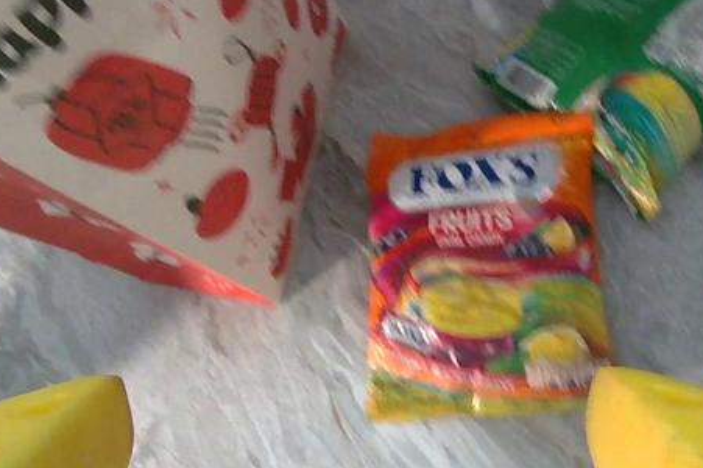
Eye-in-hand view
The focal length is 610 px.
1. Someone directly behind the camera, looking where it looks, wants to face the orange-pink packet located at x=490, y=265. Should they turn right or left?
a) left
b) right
b
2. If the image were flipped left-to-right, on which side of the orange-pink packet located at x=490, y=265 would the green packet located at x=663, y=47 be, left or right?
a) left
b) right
a
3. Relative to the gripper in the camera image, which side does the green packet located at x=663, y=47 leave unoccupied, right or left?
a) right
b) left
b
